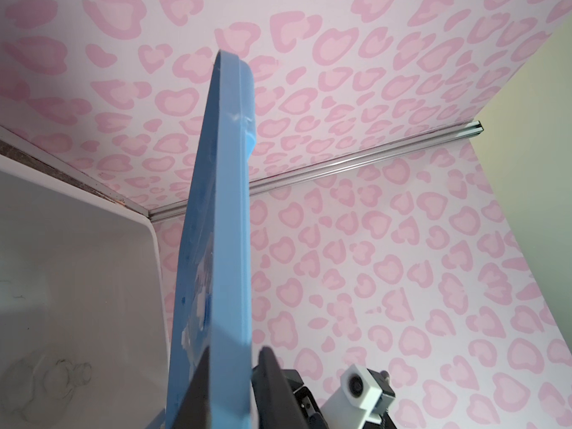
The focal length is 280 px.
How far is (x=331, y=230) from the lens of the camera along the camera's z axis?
32.65 inches

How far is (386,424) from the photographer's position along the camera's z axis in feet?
1.261

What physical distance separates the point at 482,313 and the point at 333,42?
2.315ft

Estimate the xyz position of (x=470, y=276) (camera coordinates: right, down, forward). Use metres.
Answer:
(0.448, 0.142, 0.810)

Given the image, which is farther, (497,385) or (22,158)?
(497,385)

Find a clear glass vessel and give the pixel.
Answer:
(48, 381)

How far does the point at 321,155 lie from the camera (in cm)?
79.5

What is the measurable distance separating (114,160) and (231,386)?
580mm

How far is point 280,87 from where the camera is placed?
0.498m

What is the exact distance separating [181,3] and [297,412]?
381 millimetres

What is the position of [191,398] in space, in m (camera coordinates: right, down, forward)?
(-0.024, 0.043, 0.070)

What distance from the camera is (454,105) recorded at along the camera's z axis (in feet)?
2.494

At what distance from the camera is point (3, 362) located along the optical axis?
0.942 ft

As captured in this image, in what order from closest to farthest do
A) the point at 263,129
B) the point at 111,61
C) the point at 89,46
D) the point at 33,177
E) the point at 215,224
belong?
the point at 215,224
the point at 33,177
the point at 89,46
the point at 111,61
the point at 263,129

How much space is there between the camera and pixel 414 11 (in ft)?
1.469

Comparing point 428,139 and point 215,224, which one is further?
point 428,139

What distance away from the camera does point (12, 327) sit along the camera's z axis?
0.305 meters

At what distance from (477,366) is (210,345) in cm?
87.8
